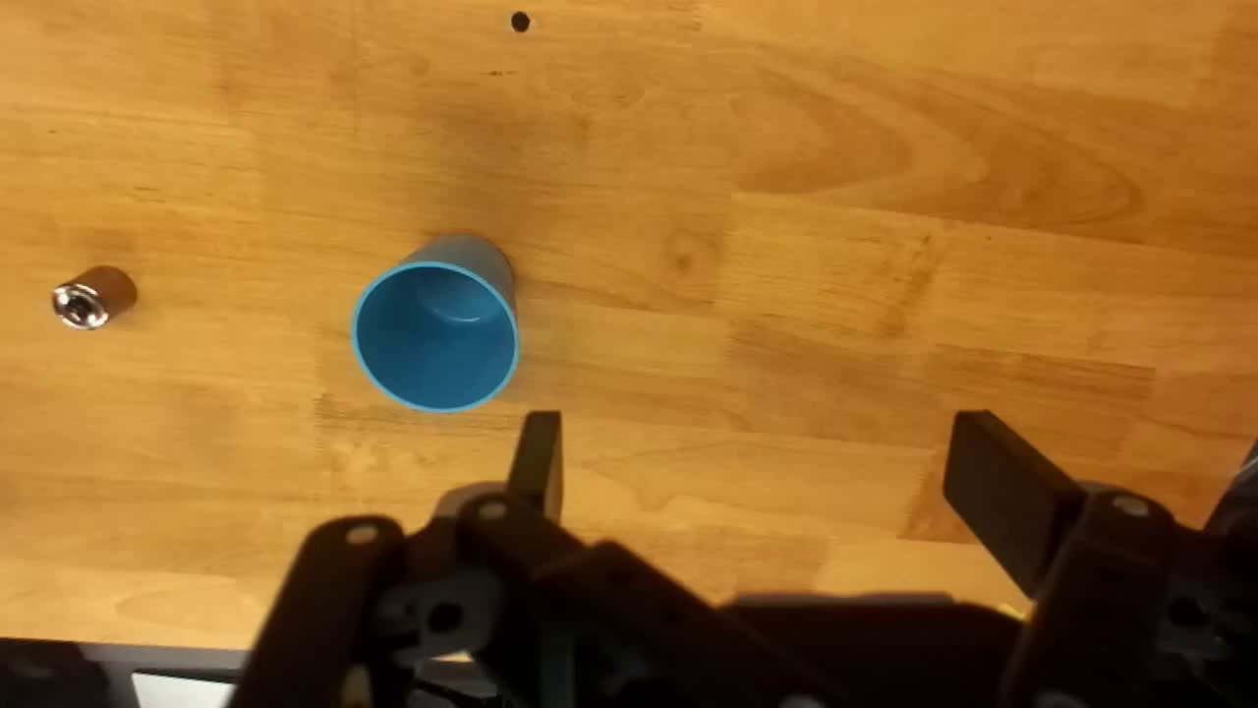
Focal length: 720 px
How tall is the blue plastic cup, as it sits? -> 8.1 cm
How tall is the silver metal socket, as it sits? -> 3.0 cm
